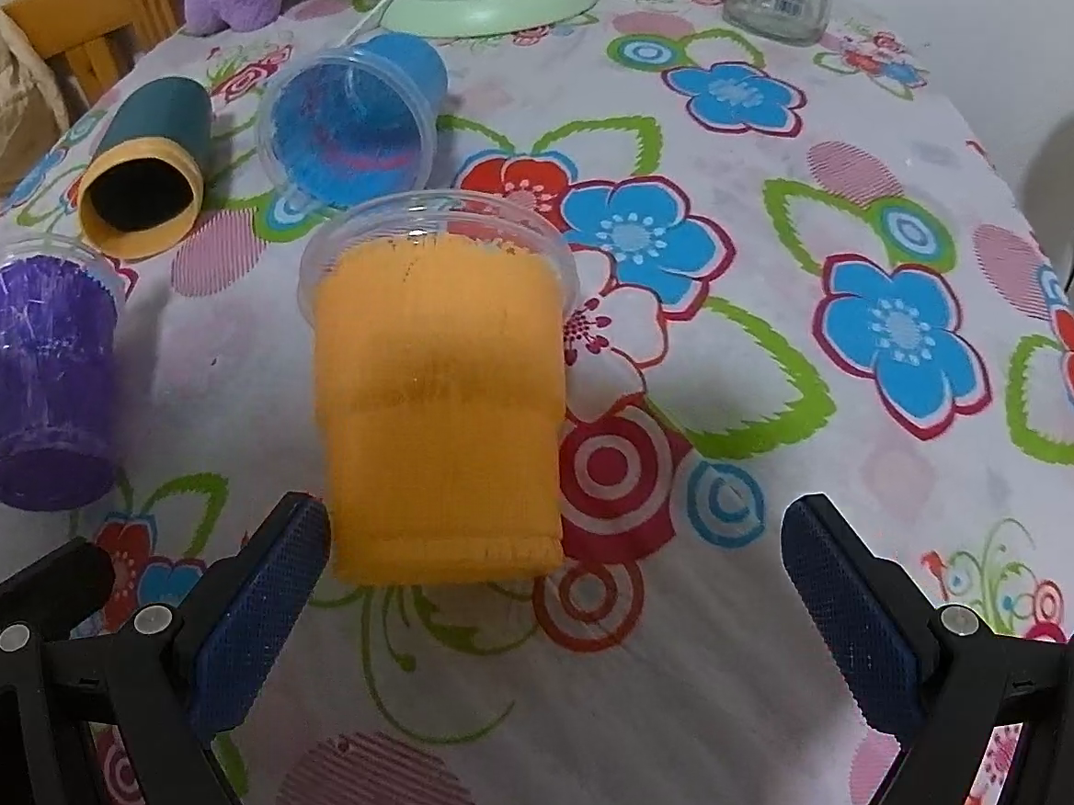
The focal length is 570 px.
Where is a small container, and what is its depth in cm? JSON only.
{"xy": [439, 302], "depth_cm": 11.6}
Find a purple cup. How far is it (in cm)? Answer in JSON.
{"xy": [71, 418], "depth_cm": 12.8}
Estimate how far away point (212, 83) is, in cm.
33.7
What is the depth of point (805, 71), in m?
0.315
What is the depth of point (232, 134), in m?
0.283
